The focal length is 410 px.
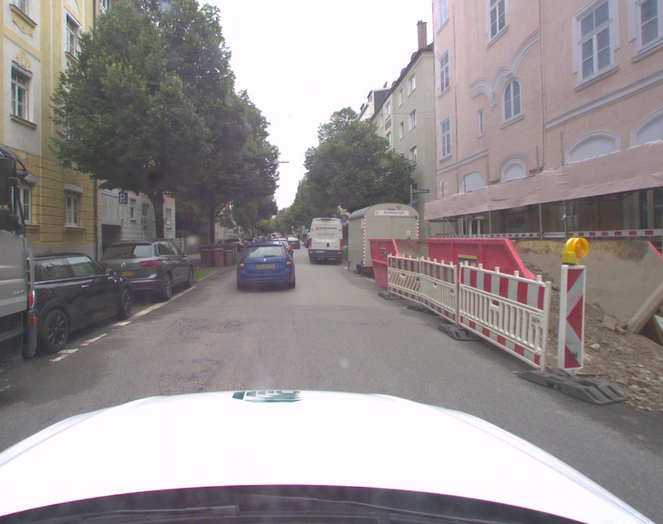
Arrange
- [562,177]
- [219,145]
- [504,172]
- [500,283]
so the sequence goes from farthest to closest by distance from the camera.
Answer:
[504,172] → [219,145] → [562,177] → [500,283]

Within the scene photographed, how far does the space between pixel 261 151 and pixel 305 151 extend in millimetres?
6603

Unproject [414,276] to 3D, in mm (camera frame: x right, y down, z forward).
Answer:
(1738, 305, 9728)

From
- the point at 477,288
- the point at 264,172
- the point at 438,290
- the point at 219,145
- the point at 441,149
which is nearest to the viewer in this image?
the point at 477,288

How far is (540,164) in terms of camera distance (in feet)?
49.2

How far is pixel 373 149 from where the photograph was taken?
104 feet

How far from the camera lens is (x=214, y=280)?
15.0 m

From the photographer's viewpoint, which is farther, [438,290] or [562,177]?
[562,177]

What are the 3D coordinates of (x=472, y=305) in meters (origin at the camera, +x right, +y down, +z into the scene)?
(2.01, 0.61, 6.66)

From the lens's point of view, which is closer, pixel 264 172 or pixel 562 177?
pixel 562 177

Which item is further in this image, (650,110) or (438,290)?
(650,110)

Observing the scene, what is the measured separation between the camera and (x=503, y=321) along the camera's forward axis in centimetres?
581

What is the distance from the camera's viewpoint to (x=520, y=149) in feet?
53.0

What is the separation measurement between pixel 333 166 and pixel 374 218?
13793 mm

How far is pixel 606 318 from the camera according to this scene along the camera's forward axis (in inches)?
254

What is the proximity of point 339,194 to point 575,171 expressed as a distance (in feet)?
57.5

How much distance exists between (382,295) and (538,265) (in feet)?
12.6

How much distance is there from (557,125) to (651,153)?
4.53m

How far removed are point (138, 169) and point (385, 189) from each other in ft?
67.6

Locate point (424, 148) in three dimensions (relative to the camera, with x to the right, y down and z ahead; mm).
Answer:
(6202, -7918, 30153)

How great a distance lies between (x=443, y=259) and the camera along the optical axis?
836cm

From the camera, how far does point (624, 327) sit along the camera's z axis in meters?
6.52

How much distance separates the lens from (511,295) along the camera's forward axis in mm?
5642
